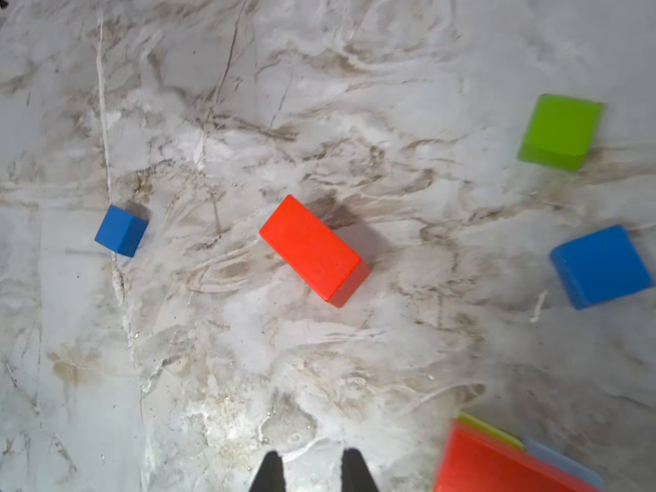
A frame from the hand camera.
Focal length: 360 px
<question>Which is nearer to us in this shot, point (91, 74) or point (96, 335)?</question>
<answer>point (96, 335)</answer>
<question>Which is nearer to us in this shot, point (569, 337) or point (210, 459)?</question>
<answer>point (569, 337)</answer>
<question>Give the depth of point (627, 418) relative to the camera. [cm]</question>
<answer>16.7</answer>
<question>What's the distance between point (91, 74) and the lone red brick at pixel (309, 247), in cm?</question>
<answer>31.0</answer>
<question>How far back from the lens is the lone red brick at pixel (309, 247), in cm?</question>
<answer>20.1</answer>
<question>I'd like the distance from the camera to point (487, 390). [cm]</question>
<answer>18.5</answer>
